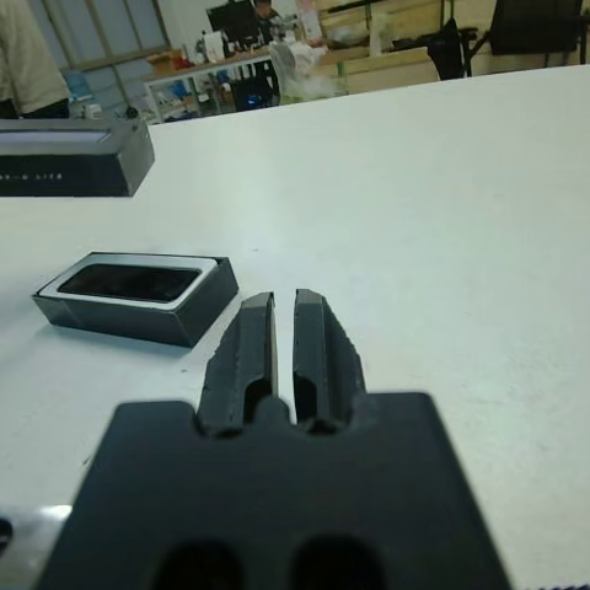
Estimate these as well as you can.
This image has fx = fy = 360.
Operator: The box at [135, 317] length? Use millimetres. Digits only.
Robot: 107
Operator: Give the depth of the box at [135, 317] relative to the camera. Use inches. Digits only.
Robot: 6.9
